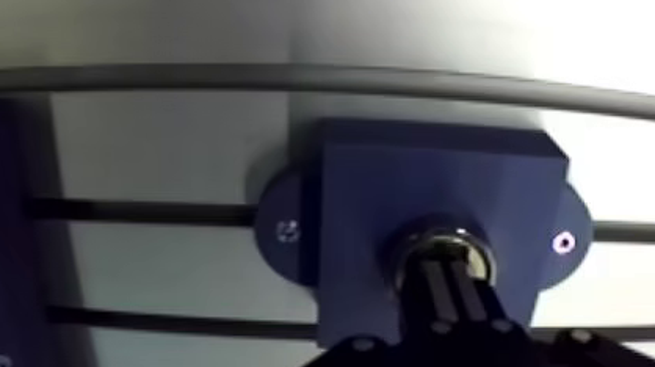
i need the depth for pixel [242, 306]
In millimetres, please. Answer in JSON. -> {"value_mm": 225}
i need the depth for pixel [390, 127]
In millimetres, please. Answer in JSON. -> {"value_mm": 186}
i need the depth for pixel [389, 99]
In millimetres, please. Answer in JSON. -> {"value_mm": 190}
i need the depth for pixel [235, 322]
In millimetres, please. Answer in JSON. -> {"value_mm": 235}
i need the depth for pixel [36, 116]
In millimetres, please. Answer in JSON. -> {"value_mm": 194}
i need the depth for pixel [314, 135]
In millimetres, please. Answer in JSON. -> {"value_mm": 197}
